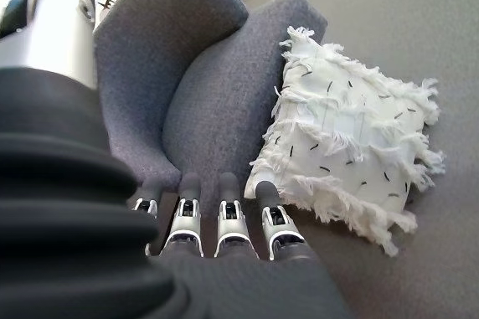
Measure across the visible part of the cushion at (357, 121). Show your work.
Actual span ~ 36.3 cm
Endpoints: (319, 218), (378, 68)
Span in pixels = sqrt((378 - 319)**2 + (218 - 68)**2) = 161 px
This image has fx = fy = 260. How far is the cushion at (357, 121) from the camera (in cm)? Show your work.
Depth = focal length * actual span / span in pixels = 260 * 36.3 / 161 = 58.6 cm
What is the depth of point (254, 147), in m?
0.642
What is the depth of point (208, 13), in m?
0.846
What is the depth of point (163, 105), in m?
1.132
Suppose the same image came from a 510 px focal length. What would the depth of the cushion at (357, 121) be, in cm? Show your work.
Depth = focal length * actual span / span in pixels = 510 * 36.3 / 161 = 115.0 cm
